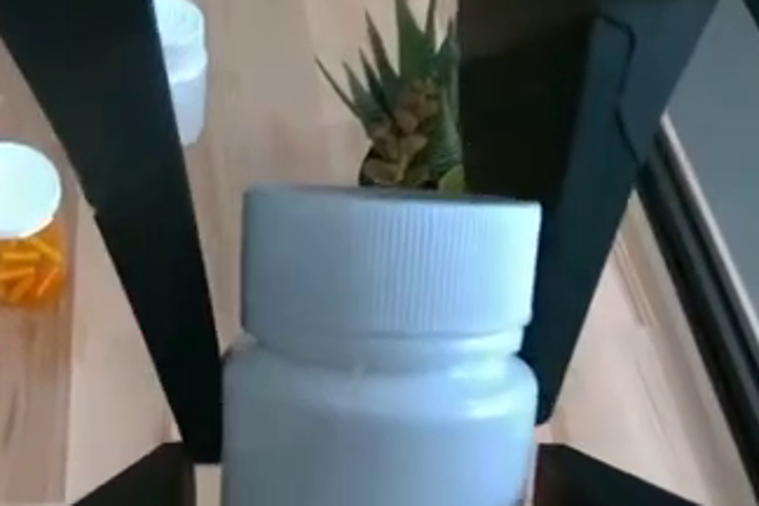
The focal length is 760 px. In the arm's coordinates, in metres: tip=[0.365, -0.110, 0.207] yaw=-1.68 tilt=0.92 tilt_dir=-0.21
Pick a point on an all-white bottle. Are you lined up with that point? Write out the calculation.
All-white bottle: at (375, 378)
Going straight down, the gripper lands at: (379, 467)
Gap right in the picture ≈ -0.008 m
Gap up in the picture ≈ -0.003 m
Picture right, in the arm's axes = (cos(yaw), sin(yaw)) = (cos(-1.68), sin(-1.68)) = (-0.109, -0.994)
Picture up, in the arm's axes = (-sin(yaw), cos(yaw)) = (0.994, -0.109)
Move = gap right * picture right + gap up * picture up = -0.008 * (-0.109, -0.994) + (-0.003) * (0.994, -0.109) = (-0.002, 0.008) m
Target = tip + move = (0.365, -0.110) + (-0.002, 0.008) = (0.363, -0.102) m
Distance to move = sqrt((-0.002)^2 + 0.008^2) = 0.008 m
Lined up (within 0.02 m)? 0.008 < 0.02, so yes
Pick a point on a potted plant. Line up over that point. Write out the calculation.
Potted plant: at (397, 92)
Going straight down, the gripper lands at: (379, 467)
Gap right in the picture ≈ 0.045 m
Gap up in the picture ≈ 0.224 m
Picture right, in the arm's axes = (cos(yaw), sin(yaw)) = (cos(-1.68), sin(-1.68)) = (-0.109, -0.994)
Picture up, in the arm's axes = (-sin(yaw), cos(yaw)) = (0.994, -0.109)
Move = gap right * picture right + gap up * picture up = 0.045 * (-0.109, -0.994) + 0.224 * (0.994, -0.109) = (0.218, -0.069) m
Target = tip + move = (0.365, -0.110) + (0.218, -0.069) = (0.583, -0.179) m
Distance to move = sqrt(0.218^2 + (-0.069)^2) = 0.229 m
Lined up before the move (within 0.02 m)? 0.229 >= 0.02, so no
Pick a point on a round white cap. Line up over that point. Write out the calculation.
Round white cap: at (1, 183)
Going straight down, the gripper lands at: (379, 467)
Gap right in the picture ≈ -0.115 m
Gap up in the picture ≈ 0.171 m
Picture right, in the arm's axes = (cos(yaw), sin(yaw)) = (cos(-1.68), sin(-1.68)) = (-0.109, -0.994)
Picture up, in the arm's axes = (-sin(yaw), cos(yaw)) = (0.994, -0.109)
Move = gap right * picture right + gap up * picture up = -0.115 * (-0.109, -0.994) + 0.171 * (0.994, -0.109) = (0.183, 0.096) m
Target = tip + move = (0.365, -0.110) + (0.183, 0.096) = (0.548, -0.014) m
Distance to move = sqrt(0.183^2 + 0.096^2) = 0.207 m
Lined up before the move (within 0.02 m)? 0.207 >= 0.02, so no
